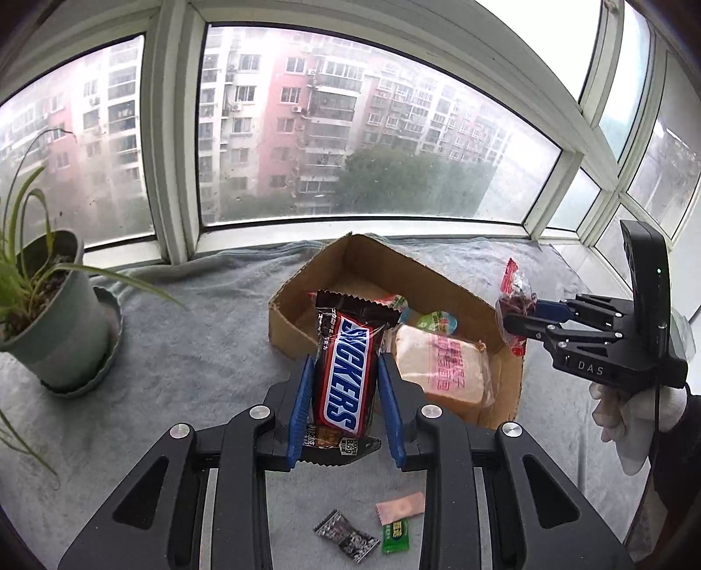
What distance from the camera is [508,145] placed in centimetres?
43.9

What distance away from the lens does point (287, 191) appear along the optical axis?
0.366 meters

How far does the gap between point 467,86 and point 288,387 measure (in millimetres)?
481

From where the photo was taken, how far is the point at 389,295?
1.176 ft

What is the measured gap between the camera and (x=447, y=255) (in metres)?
0.481

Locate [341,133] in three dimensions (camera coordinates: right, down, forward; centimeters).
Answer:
(-0.6, -22.0, 32.9)

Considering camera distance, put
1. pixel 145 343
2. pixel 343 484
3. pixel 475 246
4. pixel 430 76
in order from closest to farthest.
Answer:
pixel 343 484 → pixel 145 343 → pixel 430 76 → pixel 475 246

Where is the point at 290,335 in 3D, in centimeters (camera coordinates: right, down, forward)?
(-4.9, 3.8, 23.3)

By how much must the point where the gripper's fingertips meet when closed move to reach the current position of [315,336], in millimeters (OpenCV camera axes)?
(-33, 15, 160)

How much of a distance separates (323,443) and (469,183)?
554 millimetres

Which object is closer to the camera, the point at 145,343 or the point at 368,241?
the point at 145,343

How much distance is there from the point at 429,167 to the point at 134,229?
1.604ft

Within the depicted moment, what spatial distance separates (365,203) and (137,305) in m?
0.377

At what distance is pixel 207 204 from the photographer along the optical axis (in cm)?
32.3

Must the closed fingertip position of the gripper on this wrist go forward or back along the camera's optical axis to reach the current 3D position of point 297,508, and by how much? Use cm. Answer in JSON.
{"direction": "forward", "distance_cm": 3.7}

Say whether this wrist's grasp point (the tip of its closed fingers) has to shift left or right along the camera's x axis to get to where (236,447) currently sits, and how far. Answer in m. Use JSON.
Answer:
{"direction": "left", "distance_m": 0.030}

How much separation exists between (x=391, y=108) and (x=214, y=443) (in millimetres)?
414

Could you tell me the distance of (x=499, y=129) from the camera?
1.312 ft

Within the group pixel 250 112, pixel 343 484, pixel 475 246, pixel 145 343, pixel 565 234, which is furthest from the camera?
pixel 565 234

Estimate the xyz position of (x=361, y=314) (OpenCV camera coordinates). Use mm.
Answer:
(8, 11, 131)

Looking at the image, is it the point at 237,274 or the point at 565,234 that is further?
the point at 565,234

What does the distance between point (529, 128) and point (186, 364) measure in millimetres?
738

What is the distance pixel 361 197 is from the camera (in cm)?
42.5

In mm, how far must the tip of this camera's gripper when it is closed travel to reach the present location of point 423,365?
141

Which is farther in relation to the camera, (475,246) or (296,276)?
(475,246)

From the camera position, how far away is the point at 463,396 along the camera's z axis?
0.228m

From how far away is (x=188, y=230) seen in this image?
0.975 ft
